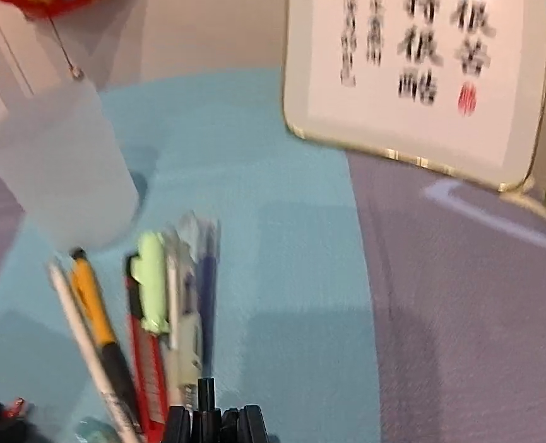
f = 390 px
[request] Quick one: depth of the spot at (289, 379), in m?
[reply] 0.172 metres
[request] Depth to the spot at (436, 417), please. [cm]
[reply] 15.4 centimetres
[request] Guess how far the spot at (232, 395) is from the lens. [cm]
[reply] 16.7 centimetres
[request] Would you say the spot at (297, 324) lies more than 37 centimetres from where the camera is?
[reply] nope
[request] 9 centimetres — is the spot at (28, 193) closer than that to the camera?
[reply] nope
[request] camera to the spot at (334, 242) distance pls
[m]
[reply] 0.229 metres
